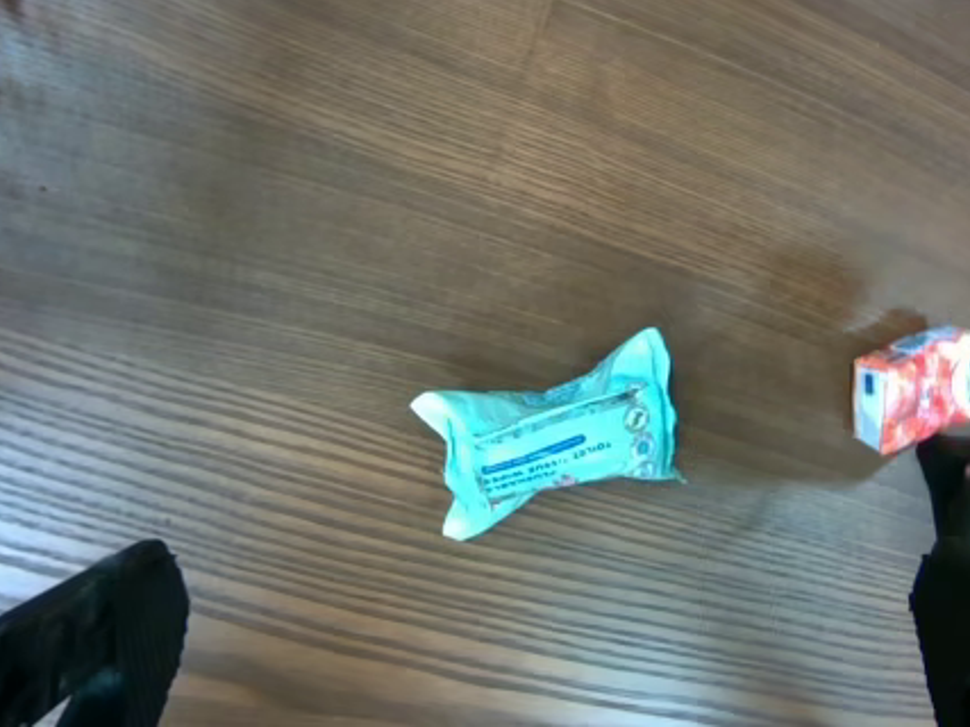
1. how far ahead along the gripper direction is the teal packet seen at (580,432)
20.9 cm
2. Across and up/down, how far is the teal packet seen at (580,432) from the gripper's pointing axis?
right by 1.1 cm / down by 12.2 cm
